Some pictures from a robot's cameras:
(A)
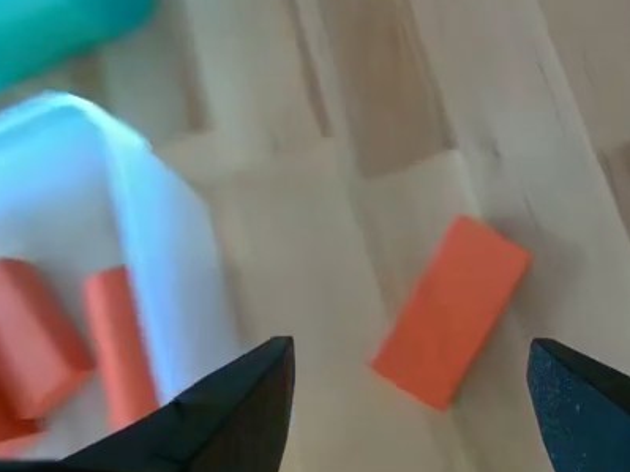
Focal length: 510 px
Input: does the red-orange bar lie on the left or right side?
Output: Right
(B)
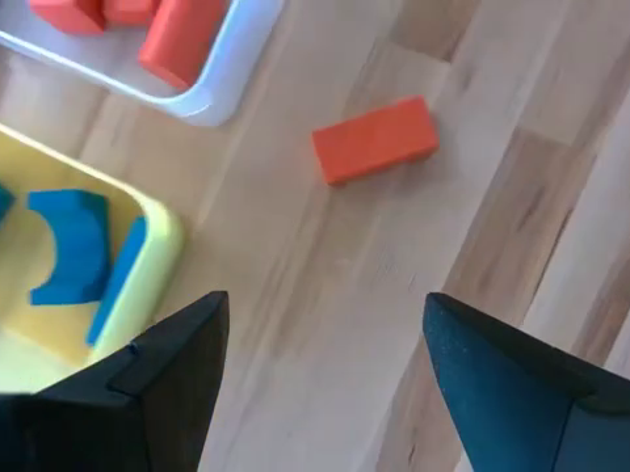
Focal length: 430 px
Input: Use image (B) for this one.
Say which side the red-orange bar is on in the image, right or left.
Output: Left
